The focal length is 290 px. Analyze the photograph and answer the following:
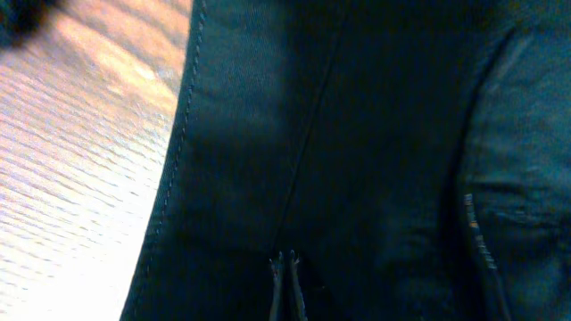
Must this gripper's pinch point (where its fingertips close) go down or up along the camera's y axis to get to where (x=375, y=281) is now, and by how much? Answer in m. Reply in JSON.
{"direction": "down", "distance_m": 0.025}

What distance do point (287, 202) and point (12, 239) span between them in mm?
107

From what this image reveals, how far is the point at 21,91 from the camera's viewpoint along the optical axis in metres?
0.10

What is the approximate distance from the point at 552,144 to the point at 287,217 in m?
0.13

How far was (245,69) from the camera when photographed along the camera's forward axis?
11.3cm

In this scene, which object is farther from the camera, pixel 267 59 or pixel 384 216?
pixel 384 216

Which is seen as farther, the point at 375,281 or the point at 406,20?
the point at 375,281

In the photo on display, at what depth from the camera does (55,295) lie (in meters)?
0.11

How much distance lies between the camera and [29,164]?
107 millimetres

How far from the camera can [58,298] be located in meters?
0.11

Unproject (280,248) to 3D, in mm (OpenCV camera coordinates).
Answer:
(-3, 39, 130)

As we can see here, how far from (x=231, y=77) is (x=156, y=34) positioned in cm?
3.1

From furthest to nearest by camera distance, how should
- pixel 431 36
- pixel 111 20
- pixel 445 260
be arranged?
pixel 445 260 > pixel 431 36 > pixel 111 20

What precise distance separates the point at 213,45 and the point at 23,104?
0.236ft

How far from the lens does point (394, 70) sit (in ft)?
0.41

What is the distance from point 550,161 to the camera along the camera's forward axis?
0.14m

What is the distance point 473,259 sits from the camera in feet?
0.48

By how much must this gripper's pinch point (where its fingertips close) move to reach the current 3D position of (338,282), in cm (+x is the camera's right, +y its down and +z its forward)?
(2.6, 2.5, 4.4)

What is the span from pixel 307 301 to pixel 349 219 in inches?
2.98

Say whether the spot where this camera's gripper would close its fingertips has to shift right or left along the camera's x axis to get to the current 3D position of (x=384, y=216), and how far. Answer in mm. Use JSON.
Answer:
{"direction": "right", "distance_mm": 47}

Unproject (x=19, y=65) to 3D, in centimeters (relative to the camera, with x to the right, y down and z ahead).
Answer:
(-9.6, -3.4, 10.2)

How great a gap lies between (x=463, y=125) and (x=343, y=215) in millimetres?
70

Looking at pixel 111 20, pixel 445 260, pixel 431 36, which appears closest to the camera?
pixel 111 20

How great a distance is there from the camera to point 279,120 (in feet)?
0.39

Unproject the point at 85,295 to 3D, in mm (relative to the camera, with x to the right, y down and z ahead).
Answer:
(-81, 54, 115)

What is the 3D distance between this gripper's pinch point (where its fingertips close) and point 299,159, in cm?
4.5

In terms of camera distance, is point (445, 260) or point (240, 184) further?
point (445, 260)
